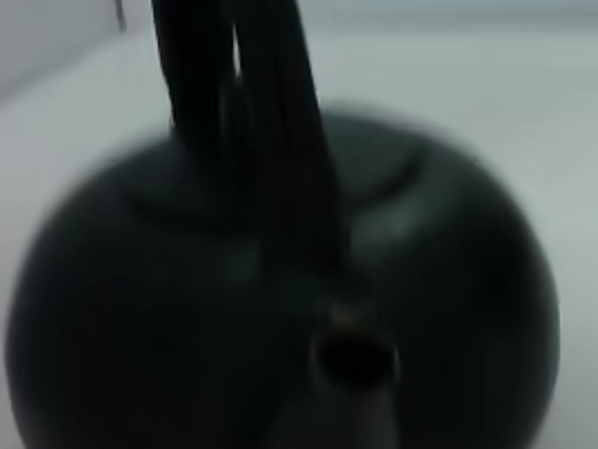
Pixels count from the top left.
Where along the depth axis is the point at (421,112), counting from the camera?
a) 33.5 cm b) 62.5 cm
b
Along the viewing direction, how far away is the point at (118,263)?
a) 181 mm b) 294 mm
b
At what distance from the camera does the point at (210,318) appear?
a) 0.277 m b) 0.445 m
a
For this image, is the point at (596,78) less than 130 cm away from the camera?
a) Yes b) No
a
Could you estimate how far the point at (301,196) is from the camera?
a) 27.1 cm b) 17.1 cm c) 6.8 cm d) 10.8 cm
a
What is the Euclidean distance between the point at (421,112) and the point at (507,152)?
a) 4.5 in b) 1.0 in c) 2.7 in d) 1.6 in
c
